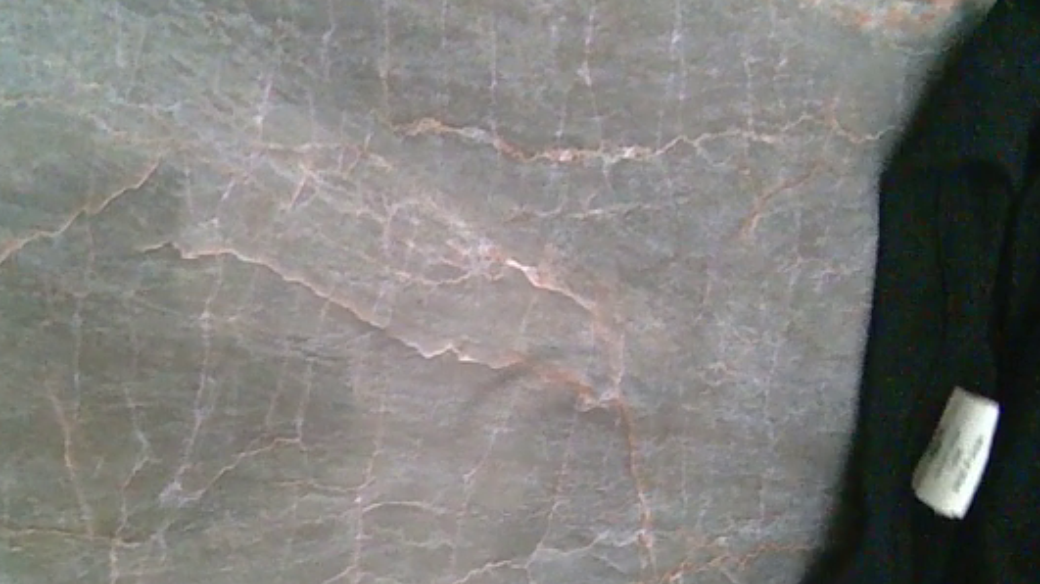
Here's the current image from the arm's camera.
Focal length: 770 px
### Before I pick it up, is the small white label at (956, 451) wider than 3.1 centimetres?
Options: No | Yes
No

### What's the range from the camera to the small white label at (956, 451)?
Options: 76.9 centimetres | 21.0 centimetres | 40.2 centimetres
21.0 centimetres

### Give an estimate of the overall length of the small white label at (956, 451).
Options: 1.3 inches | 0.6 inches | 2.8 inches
1.3 inches

